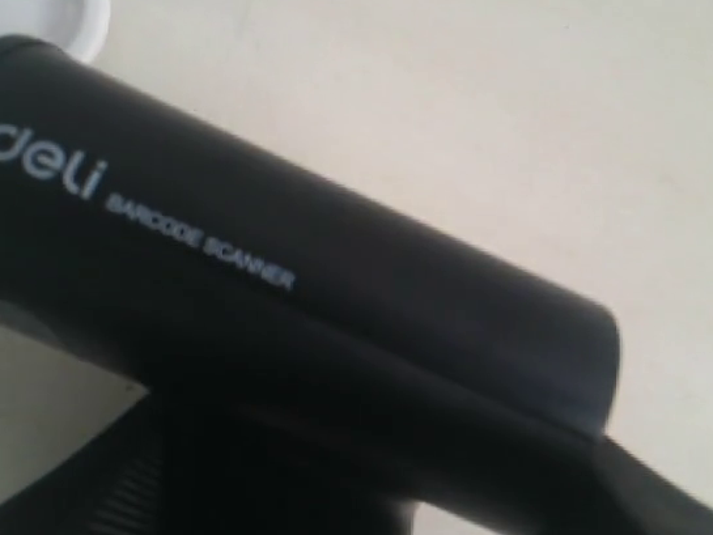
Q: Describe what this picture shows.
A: A black deli barcode scanner is seen up close over a pale, cream-colored surface, with part of a white rounded object at the top left corner.
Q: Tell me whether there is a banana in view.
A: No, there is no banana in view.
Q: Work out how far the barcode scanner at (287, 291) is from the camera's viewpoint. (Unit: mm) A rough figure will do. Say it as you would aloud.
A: eighty-nine millimetres
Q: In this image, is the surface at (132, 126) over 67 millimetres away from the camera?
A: yes
